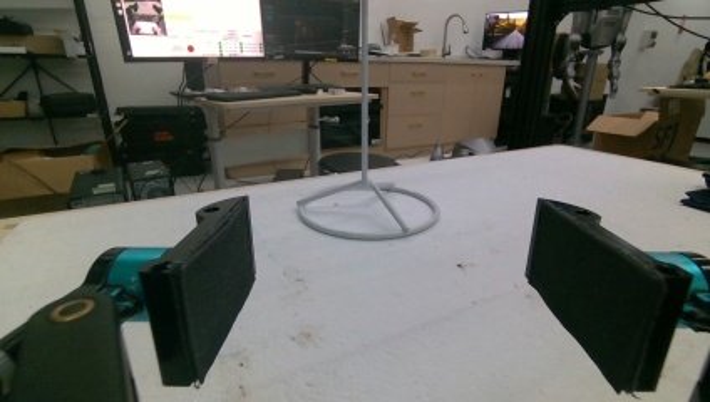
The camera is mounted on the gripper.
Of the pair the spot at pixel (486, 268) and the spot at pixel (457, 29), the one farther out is the spot at pixel (457, 29).
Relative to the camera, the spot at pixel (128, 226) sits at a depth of 1.1 ft.
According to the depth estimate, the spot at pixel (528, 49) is 6.0 ft from the camera.
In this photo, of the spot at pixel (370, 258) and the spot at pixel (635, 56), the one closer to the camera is the spot at pixel (370, 258).
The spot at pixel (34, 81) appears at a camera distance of 8.3 ft.
